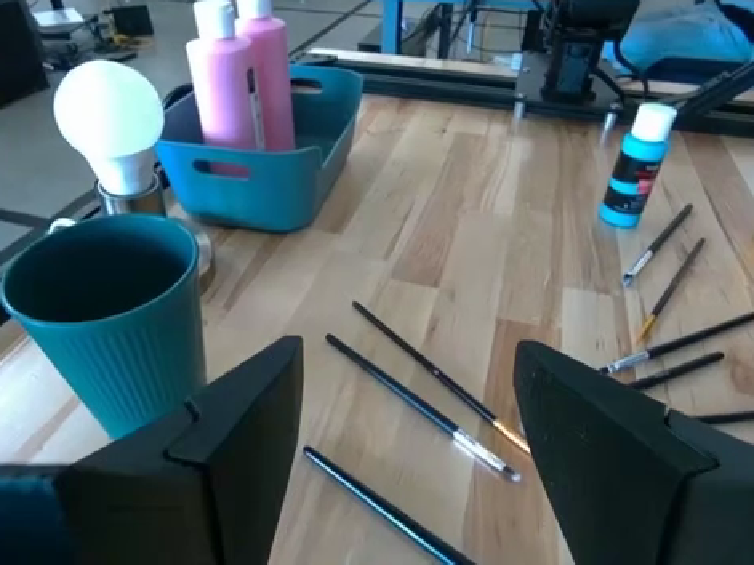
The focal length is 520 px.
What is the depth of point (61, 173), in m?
2.362
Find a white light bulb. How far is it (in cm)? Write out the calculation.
Location: (109, 111)
Edge pixels: (81, 151), (157, 92)
Span in pixels = √((157 - 81)² + (151 - 92)²) = 96 px
Real span ≈ 5.5 cm
Depth = focal length × real span / span in pixels = 520 × 5.5 / 96 = 29.8 cm
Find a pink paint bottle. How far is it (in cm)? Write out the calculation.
Location: (220, 53)
Edge pixels: (192, 82), (253, 70)
Span in pixels = √((253 - 192)² + (82 - 70)²) = 62 px
Real span ≈ 4.6 cm
Depth = focal length × real span / span in pixels = 520 × 4.6 / 62 = 38.6 cm
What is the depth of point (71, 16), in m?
3.691
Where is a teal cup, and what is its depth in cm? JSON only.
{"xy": [98, 285], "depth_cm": 26.5}
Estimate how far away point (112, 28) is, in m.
3.850
